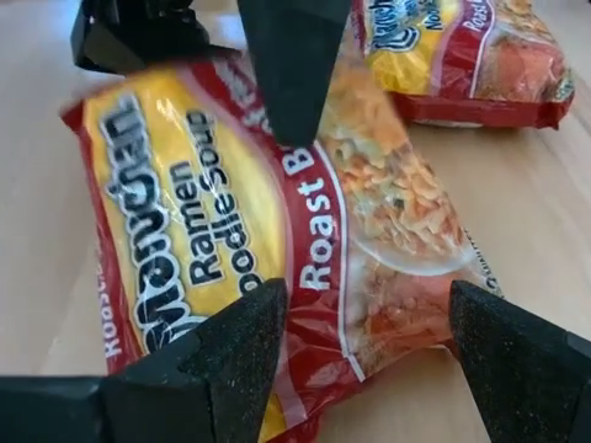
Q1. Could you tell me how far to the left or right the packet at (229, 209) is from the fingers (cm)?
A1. For the packet at (229, 209): 4 centimeters left.

